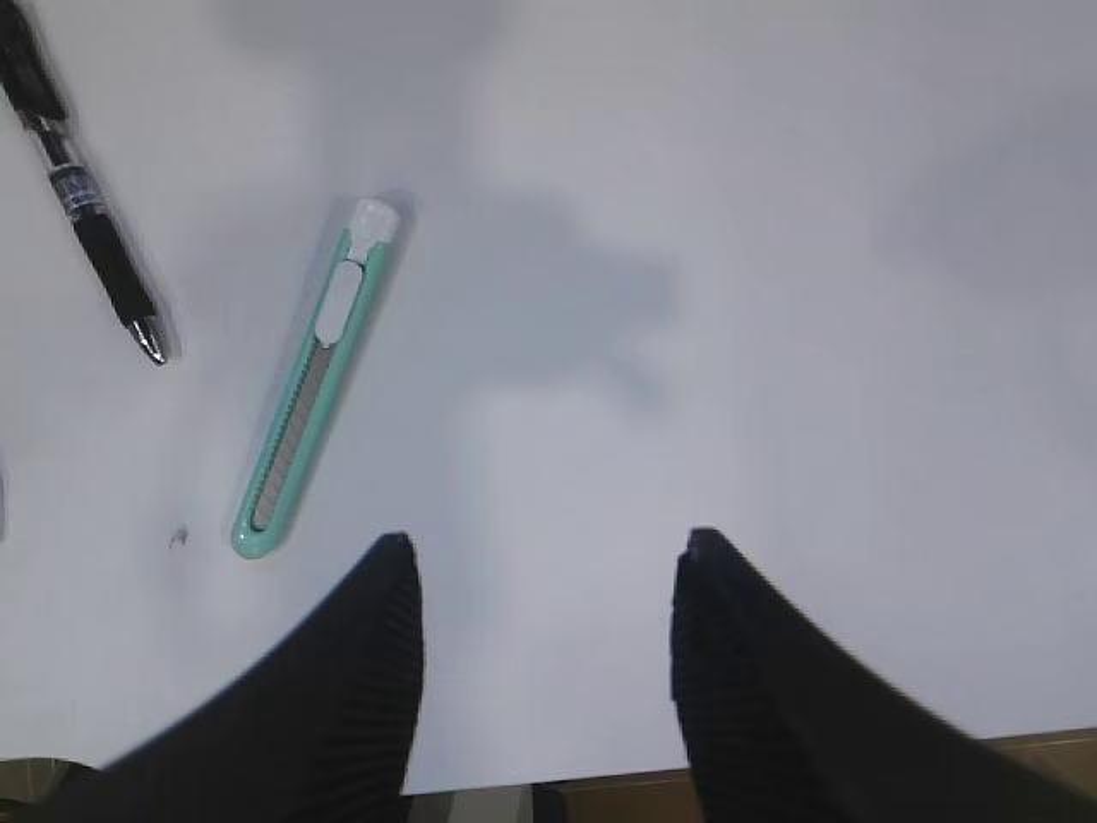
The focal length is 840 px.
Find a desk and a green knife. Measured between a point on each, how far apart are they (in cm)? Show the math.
Desk: at (823, 309), depth ≈ 29.2 cm
Green knife: at (317, 403), depth ≈ 28.6 cm
Difference in the image plane ≈ 17.6 cm
Depth difference = 29.2 - 28.6 = 0.6 cm
Total distance = √(difference in the image plane² + depth difference²) = √(17.6² + 0.6²) = 17.6 cm
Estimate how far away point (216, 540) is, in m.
0.295
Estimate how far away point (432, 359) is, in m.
0.293
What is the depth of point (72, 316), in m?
0.293
